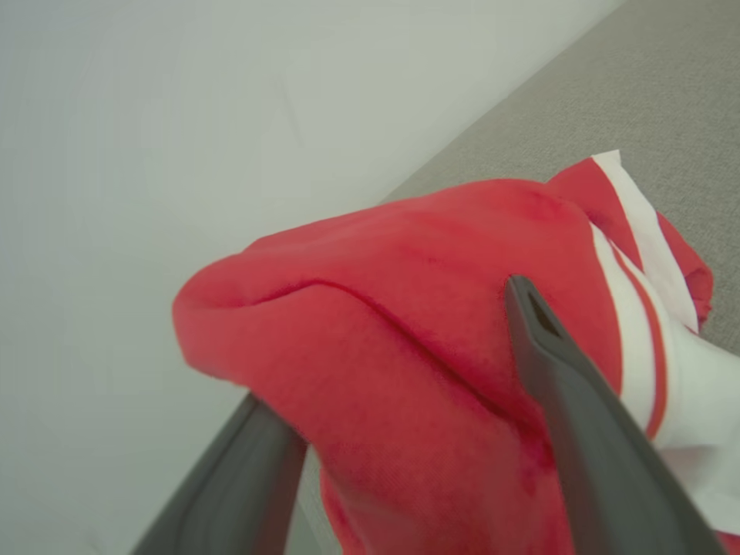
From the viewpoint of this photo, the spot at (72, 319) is 14 inches away.
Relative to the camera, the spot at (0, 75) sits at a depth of 10 inches.
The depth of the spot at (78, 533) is 19 inches.
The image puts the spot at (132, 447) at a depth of 18 inches.
